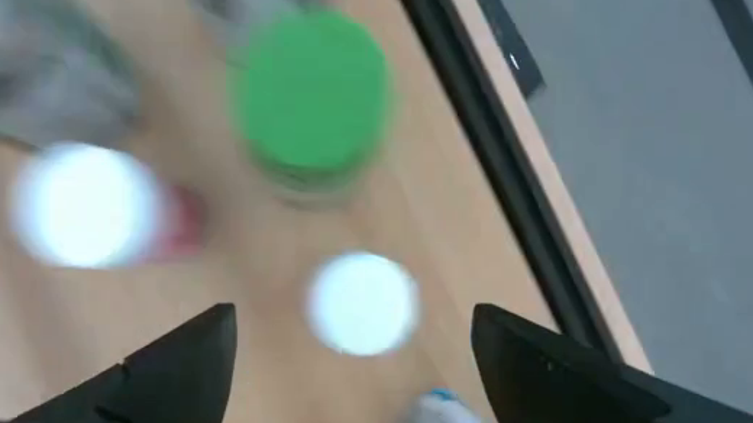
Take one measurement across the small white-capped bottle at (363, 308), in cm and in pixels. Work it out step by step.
Real span ≈ 3.3 cm
Opposite edges: (363, 252), (363, 355)
Apparent span = 355 − 252 = 103 px
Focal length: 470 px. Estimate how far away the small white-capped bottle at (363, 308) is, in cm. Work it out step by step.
Depth = focal length × real span ÷ apparent span = 470 × 3.3 ÷ 103 = 15.1 cm
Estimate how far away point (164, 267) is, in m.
0.217
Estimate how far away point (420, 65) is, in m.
0.216
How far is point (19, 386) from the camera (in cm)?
26.2
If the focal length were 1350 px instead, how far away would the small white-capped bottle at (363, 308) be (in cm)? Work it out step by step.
Depth = focal length × real span ÷ apparent span = 1350 × 3.3 ÷ 103 = 43.3 cm
